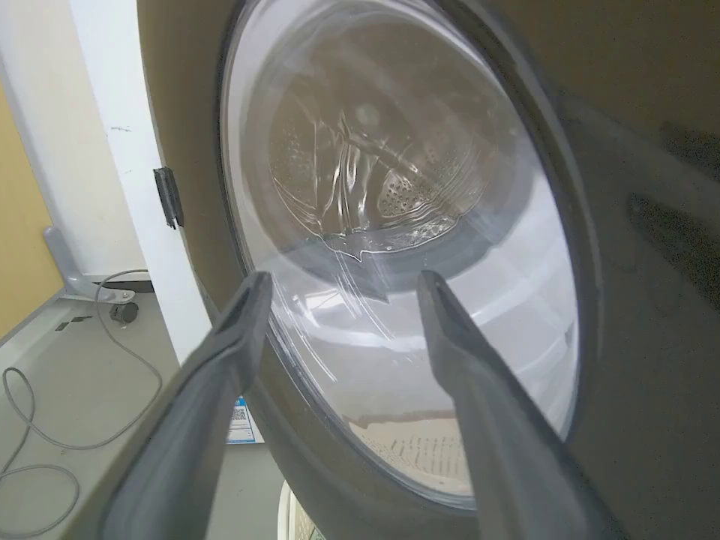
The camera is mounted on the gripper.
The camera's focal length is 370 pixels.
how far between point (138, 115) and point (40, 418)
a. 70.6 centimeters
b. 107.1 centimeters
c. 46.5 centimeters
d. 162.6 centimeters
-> a.
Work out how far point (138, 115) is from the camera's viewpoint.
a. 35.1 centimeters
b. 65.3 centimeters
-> a.
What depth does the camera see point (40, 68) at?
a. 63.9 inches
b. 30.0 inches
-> b.
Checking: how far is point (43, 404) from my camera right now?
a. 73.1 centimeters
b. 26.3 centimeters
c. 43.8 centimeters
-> a.
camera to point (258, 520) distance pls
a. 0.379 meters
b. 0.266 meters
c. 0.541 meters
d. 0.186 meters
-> c.
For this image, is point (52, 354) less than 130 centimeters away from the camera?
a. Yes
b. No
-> a.
